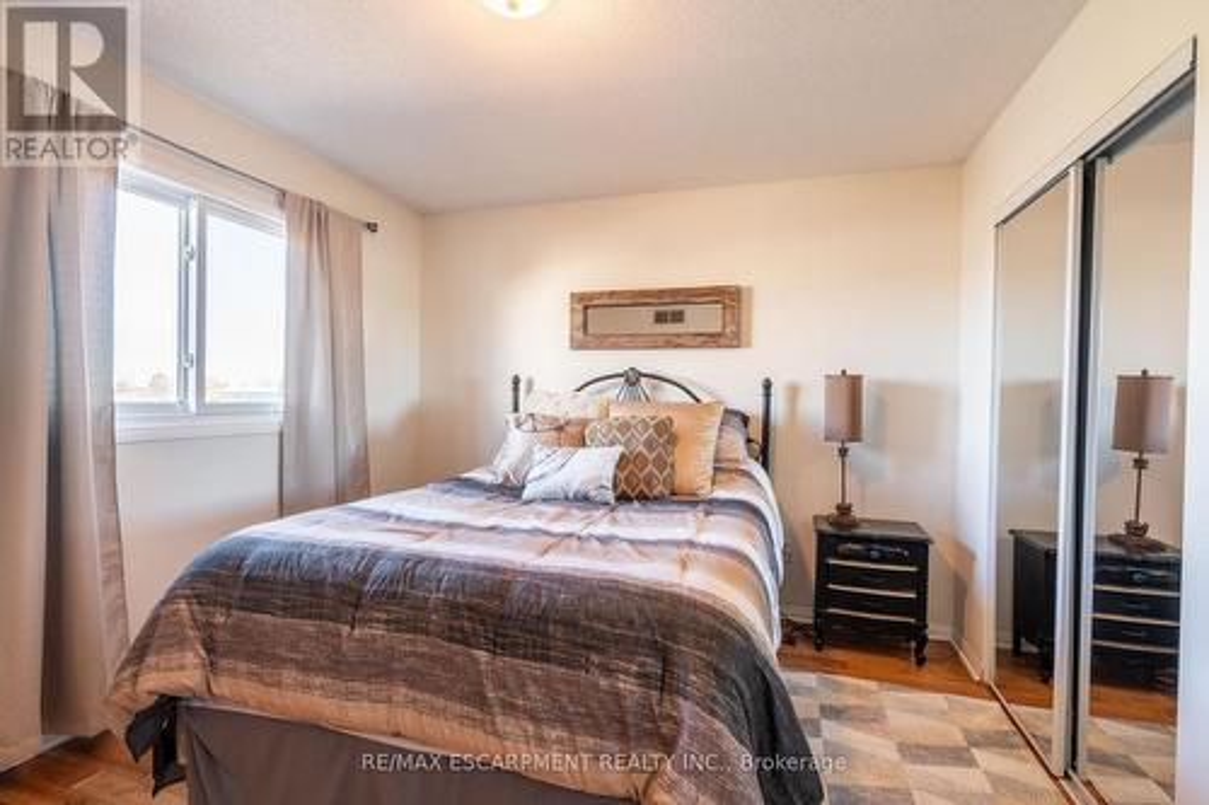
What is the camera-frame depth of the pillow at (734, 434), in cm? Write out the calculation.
Edge pixels: (737, 409), (731, 466)
Actual size across the line of sight ≈ 28.8 cm
Apparent size = √((737 - 731)² + (466 - 409)²) = 57 px
Focal length ≈ 570 px
Distance = focal length · actual size / apparent size = 570 · 28.8 / 57 = 288.0 cm
